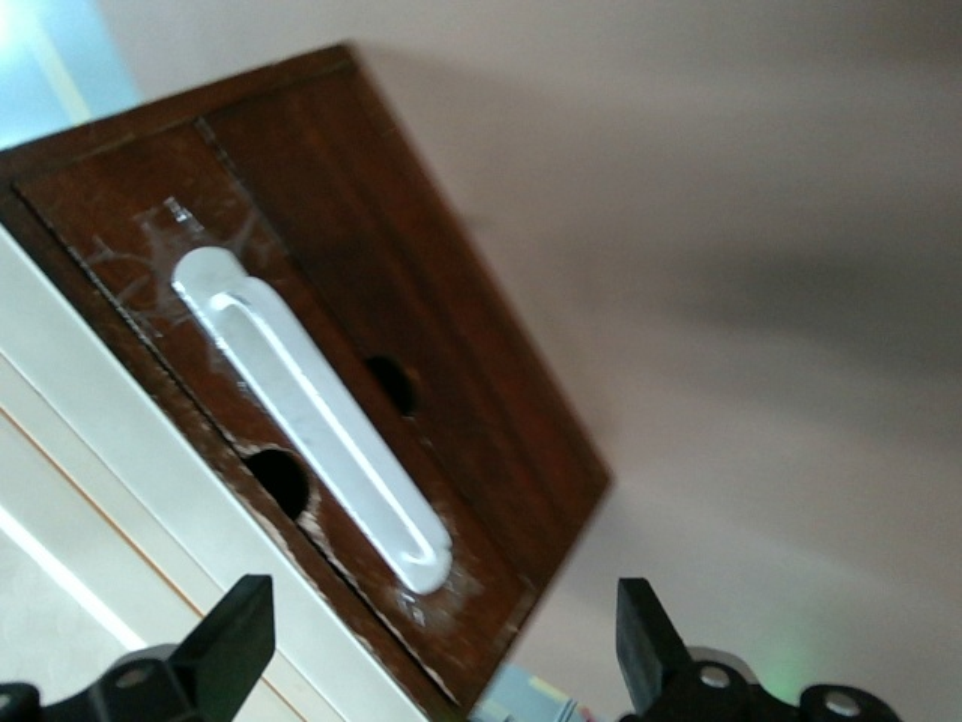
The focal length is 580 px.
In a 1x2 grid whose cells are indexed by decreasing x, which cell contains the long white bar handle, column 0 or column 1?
Column 1
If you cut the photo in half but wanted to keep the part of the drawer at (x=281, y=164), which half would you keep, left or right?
Left
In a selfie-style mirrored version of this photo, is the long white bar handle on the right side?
Yes
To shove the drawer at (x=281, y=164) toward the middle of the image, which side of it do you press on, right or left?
Left
